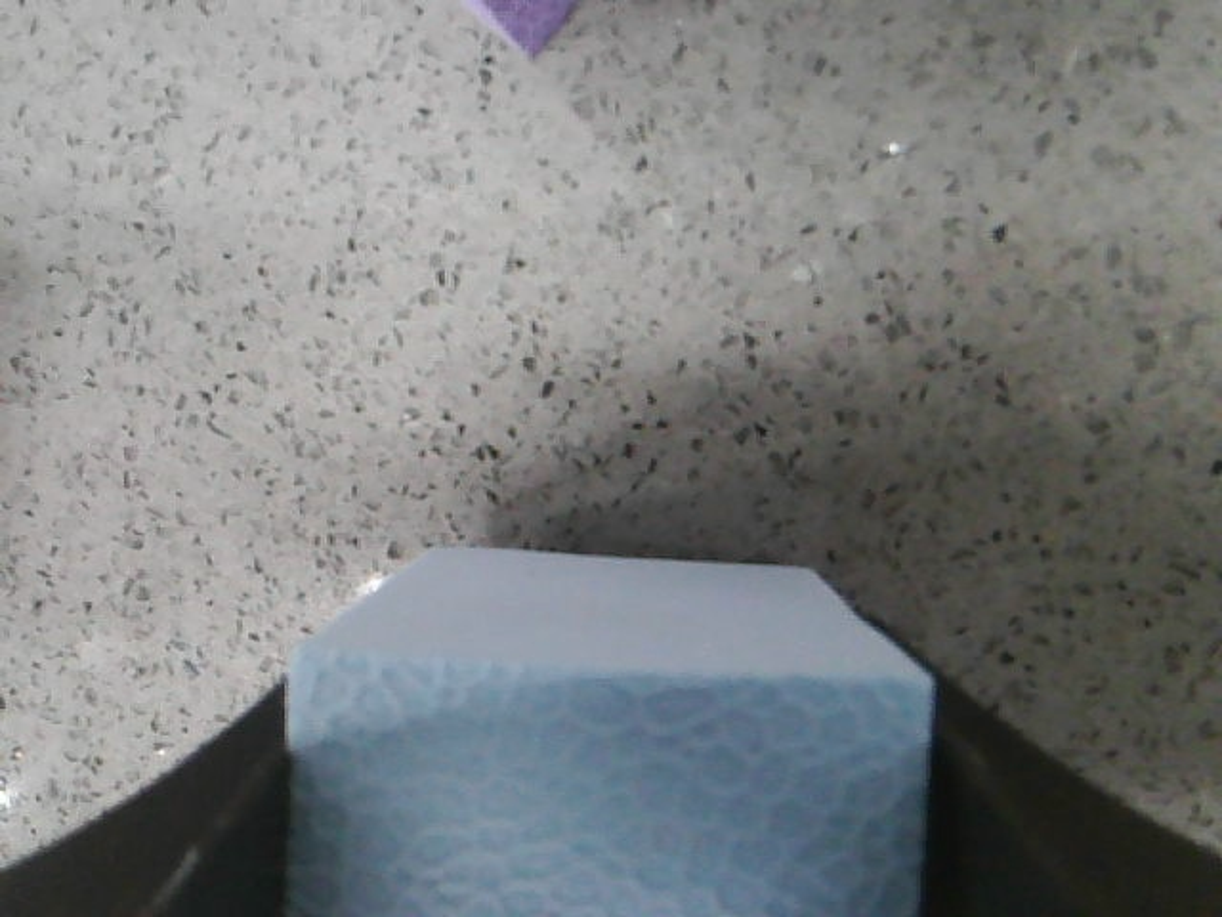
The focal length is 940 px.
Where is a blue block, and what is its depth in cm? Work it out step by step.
Location: (531, 734)
Edge pixels: (289, 732), (930, 732)
Size in the image = 930 - 289 = 641 px
True size: about 5.9 cm
Depth = focal length * true size / size in the image = 940 * 5.9 / 641 = 8.7 cm
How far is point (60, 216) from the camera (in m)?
0.170
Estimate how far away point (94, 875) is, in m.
0.067
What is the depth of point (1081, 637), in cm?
14.3
